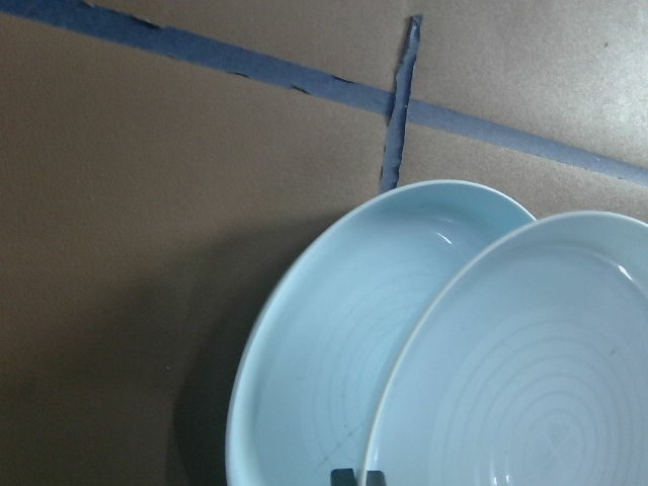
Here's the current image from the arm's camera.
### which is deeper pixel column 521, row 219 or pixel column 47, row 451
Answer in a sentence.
Pixel column 521, row 219 lies farther out.

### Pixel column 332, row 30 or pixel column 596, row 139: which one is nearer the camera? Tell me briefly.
Should be pixel column 332, row 30.

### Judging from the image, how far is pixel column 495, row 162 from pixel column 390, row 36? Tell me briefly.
Roughly 7.8 cm in a straight line.

